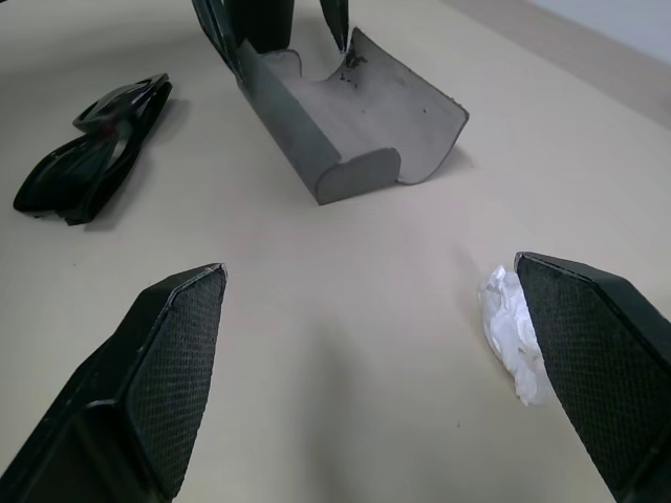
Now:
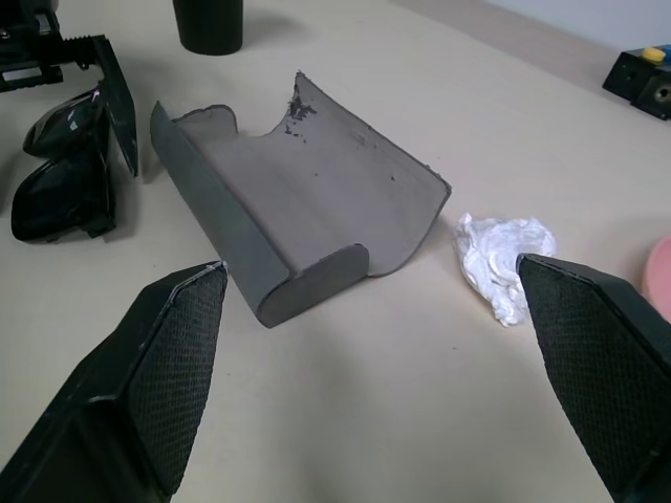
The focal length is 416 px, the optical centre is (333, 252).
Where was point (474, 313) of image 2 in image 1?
[494, 381]
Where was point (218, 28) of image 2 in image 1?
[267, 28]
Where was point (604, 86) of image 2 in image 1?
out of view
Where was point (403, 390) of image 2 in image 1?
[395, 466]
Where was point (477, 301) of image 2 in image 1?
[500, 366]
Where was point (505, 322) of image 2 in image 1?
[530, 398]
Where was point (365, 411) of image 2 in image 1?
[347, 486]
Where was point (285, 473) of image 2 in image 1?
out of view
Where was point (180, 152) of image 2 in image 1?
moved
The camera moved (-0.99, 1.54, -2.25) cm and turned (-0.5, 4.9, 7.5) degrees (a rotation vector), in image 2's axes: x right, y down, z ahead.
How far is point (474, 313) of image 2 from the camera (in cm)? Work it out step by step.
Same point in image 1: (494, 381)
Lens distortion: small
Without the rotation = (494, 381) rotated by (0.5, -4.9, -7.5) degrees = (469, 354)
Parallax in y = 354 - 313 = 41 px
Pixels from centre = 354 - 252 = 102 px
Depth = (focal length × move down - pixels from centre × move ahead) / parallax = (416 × 1.54 - 102 × (-2.25)) / 41 = (640.64 - (-229.5)) / 41 = 870.14 / 41 = 21.2 cm
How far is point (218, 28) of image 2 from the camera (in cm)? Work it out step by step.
Same point in image 1: (267, 28)
Lens distortion: small
Without the rotation = (267, 28) rotated by (0.5, -4.9, -7.5) degrees = (200, 32)
Parallax in x = 200 - 218 = -18 px
Pixels from centre = 200 - 333 = -133 px
Depth = (focal length × move right - pixels from centre × move ahead) / parallax = (416 × (-0.99) - (-133) × (-2.25)) / (-18) = (-411.84 - 299.25) / (-18) = -711.09 / (-18) = 39.5 cm
